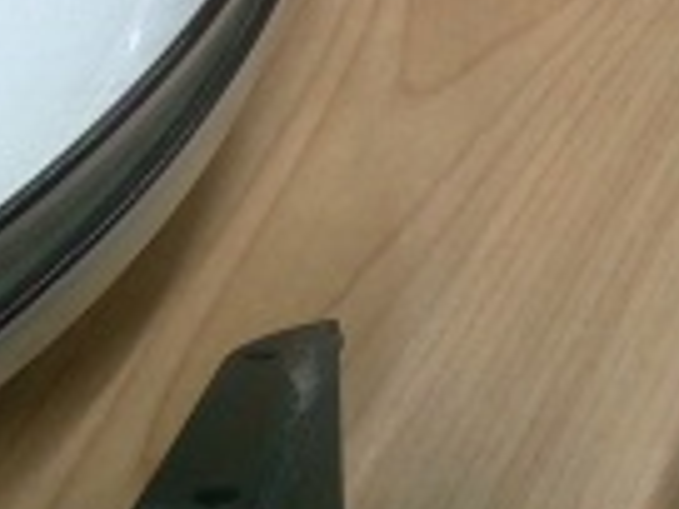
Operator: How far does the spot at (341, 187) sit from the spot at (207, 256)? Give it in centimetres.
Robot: roughly 1.8 centimetres
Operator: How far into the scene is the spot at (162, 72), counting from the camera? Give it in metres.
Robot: roughly 0.090 metres
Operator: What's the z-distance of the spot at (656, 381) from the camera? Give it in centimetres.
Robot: roughly 11.4 centimetres
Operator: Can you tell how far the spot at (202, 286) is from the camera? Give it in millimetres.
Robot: roughly 126 millimetres
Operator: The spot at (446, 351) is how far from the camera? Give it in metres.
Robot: roughly 0.118 metres
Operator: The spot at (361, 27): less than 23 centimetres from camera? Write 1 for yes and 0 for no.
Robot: 1
